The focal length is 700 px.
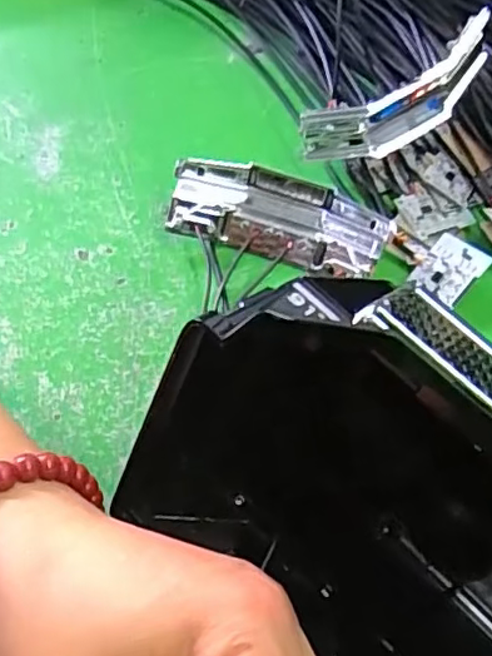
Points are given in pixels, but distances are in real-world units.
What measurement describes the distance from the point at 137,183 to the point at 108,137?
3.4 centimetres

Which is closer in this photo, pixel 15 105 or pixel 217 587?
pixel 217 587

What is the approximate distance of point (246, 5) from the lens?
0.399m

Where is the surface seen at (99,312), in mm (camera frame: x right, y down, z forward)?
(-66, -7, 315)

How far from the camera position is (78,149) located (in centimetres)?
36.1

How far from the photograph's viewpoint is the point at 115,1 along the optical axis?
1.342 feet

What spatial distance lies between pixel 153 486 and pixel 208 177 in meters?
0.159

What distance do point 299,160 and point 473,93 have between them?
0.090 m

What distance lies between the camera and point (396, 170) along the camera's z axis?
352 mm

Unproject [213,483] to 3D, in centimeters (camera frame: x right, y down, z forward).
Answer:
(-1.1, 5.2, 23.1)

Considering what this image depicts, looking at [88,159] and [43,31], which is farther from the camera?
[43,31]

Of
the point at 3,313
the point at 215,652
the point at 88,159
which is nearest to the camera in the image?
the point at 215,652

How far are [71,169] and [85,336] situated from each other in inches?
3.72

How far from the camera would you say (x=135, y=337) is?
12.17 inches

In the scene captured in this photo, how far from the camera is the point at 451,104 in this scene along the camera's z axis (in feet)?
1.132

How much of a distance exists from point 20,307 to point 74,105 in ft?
0.399

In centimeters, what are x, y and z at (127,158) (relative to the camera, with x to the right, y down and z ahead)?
(-6.0, -8.4, 35.7)

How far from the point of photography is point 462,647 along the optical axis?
0.238 m

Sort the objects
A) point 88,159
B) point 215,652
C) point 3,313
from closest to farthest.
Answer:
point 215,652
point 3,313
point 88,159

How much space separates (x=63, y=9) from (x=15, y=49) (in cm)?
4.0

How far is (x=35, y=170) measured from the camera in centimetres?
35.1

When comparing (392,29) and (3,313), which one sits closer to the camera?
(3,313)

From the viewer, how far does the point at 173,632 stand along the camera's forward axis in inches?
6.41
